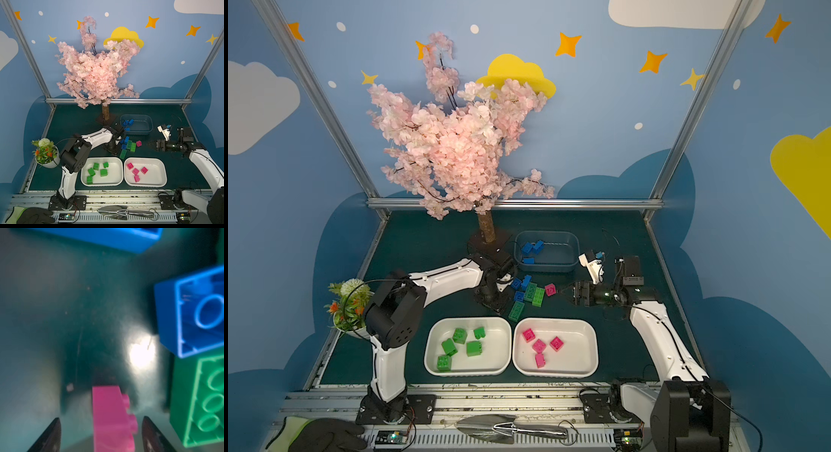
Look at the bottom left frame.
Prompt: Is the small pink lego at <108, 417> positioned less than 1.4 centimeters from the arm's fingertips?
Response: nope

